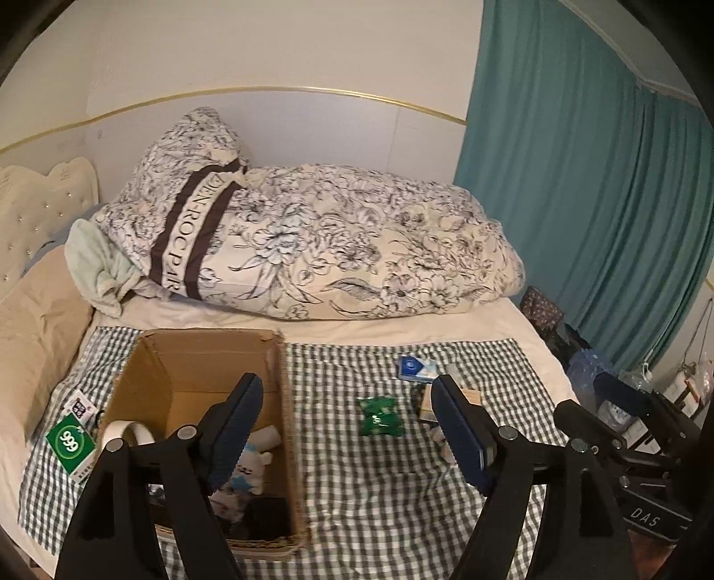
Query: Camera-to-spot at x=172, y=335 range? A rough figure will do.
Result: About 0.34 meters
Query: Camera-to-spot at x=148, y=184 range? A rough figure will do.
Result: About 0.59 meters
Query: Camera-to-spot at x=521, y=184 range? A rough figure will do.
Result: About 1.21 meters
Query: Camera-to-spot at x=480, y=334 range? A rough figure will do.
Result: About 0.65 meters
Query: Camera-to-spot at x=357, y=79 range? A rough figure will do.
Result: About 0.88 meters
